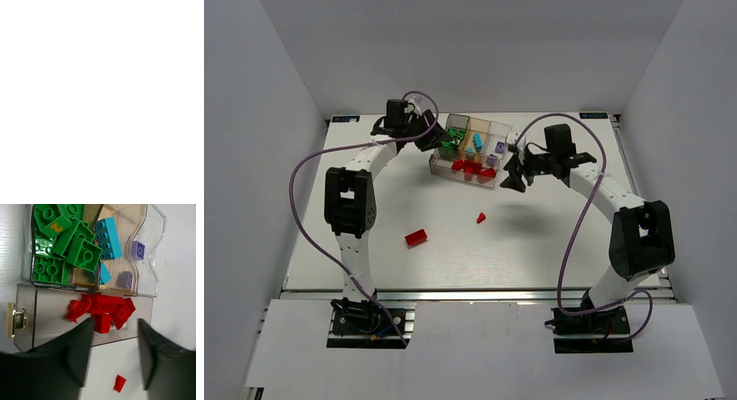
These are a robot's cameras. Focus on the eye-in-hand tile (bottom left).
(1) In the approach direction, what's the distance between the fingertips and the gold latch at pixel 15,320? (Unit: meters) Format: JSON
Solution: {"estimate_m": 0.010}
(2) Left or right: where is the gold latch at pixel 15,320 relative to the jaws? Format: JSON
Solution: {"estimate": "left"}
